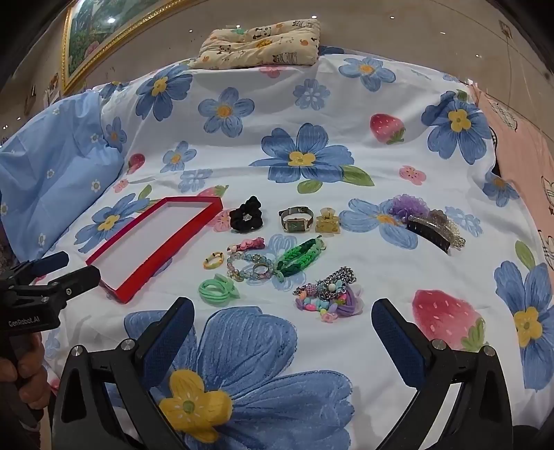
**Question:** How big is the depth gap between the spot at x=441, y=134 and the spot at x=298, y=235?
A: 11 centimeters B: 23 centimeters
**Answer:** A: 11 centimeters

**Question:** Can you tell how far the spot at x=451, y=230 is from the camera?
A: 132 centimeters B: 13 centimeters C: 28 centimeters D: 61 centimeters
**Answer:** C: 28 centimeters

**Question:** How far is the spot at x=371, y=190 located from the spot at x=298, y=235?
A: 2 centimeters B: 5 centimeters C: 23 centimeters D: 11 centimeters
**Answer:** C: 23 centimeters

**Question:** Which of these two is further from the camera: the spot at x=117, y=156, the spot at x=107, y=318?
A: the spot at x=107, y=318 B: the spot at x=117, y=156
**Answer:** B: the spot at x=117, y=156

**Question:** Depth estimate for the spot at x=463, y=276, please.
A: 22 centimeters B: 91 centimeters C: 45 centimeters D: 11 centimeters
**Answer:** A: 22 centimeters

